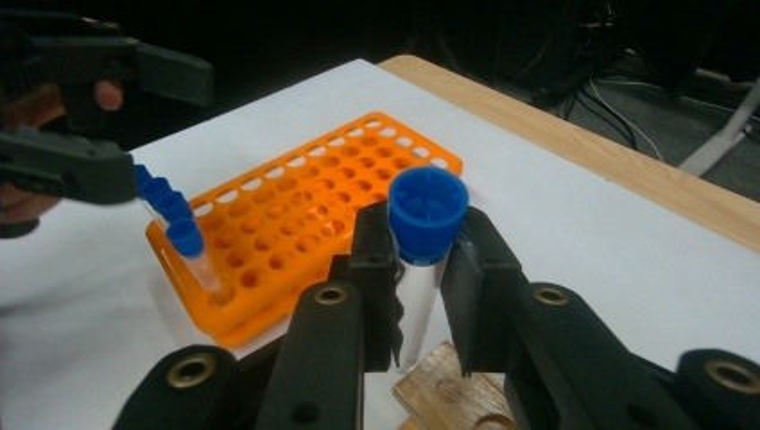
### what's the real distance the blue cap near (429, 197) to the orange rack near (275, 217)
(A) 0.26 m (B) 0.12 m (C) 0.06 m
A

